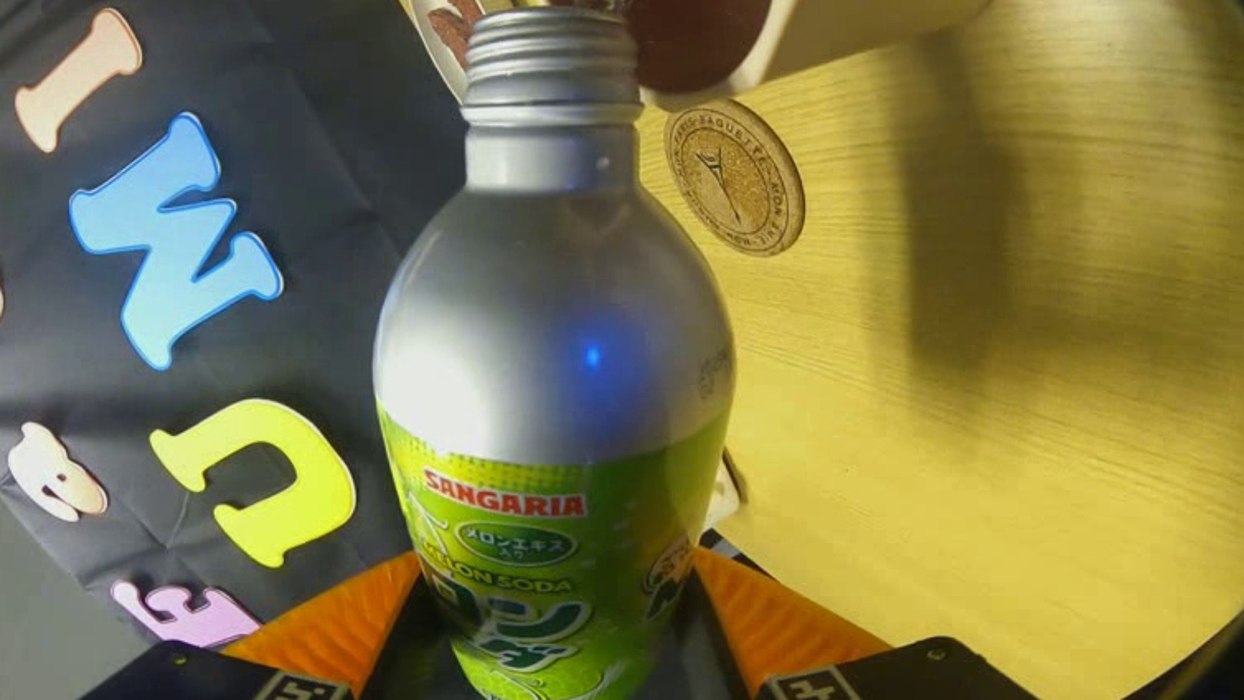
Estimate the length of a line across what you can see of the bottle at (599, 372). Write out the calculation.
Actual size: about 5.9 cm
Edge pixels: (379, 330), (731, 397)
Size in pixels = sqrt((731 - 379)^2 + (397 - 330)^2) = 358 px
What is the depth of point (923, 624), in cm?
34.6
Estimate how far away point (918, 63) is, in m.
0.140
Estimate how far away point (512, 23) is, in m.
0.070
